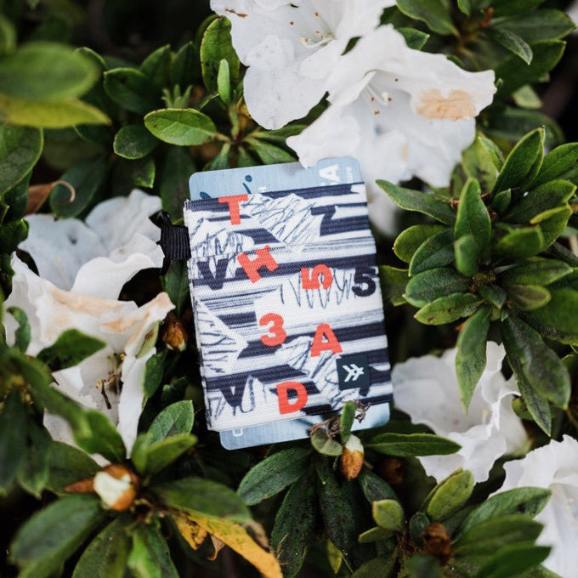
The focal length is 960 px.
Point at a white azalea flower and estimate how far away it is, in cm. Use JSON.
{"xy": [396, 115], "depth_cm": 33.6}
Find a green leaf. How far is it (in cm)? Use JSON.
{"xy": [472, 354], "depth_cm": 29.6}
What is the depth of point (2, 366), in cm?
26.7
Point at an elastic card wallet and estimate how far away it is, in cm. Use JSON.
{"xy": [286, 300], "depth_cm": 30.7}
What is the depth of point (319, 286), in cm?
31.0
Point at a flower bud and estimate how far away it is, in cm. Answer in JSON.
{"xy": [116, 486], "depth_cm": 26.9}
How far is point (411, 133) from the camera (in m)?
0.338
